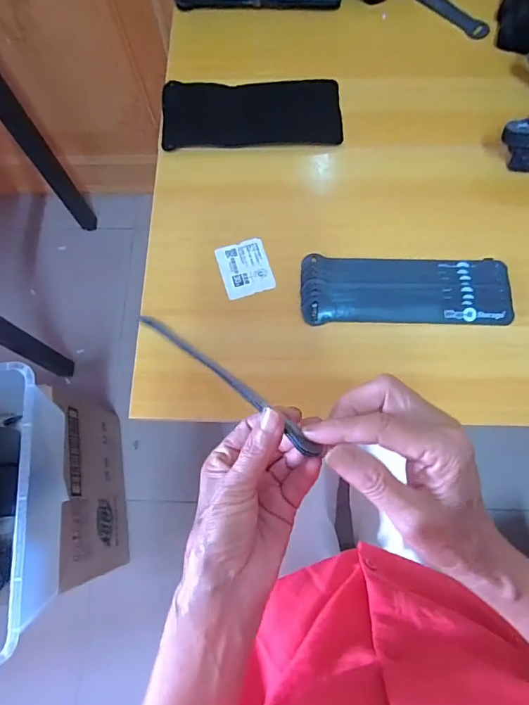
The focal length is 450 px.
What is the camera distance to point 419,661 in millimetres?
307

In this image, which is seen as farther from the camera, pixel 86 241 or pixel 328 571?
pixel 86 241

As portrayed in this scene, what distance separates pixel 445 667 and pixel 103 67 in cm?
92.0

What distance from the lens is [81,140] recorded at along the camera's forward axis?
0.933 meters

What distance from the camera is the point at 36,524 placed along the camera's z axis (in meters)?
0.495

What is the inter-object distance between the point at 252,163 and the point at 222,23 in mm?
207

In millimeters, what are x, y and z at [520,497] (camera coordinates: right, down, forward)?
(480, 271, 849)

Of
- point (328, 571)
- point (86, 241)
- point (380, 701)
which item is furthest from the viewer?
point (86, 241)

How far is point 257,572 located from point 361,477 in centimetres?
8.4

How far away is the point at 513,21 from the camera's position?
0.517 metres

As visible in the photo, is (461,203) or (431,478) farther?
(461,203)

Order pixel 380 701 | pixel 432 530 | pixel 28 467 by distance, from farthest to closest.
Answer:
pixel 28 467 → pixel 380 701 → pixel 432 530

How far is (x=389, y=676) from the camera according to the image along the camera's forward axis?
0.296 meters

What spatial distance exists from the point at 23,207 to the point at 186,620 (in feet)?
3.572

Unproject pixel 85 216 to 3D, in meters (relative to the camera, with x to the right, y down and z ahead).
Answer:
(-0.394, -0.300, 0.996)

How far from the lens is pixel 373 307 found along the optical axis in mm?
436

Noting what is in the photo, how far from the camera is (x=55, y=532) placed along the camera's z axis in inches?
22.25

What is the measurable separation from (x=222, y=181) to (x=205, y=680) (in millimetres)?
428

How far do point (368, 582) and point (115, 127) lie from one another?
918 mm

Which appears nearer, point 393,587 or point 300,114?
point 393,587

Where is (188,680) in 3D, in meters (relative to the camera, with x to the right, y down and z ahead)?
(-0.042, 0.181, 0.250)

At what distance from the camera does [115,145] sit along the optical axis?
0.945 m

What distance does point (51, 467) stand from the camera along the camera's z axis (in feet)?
1.872
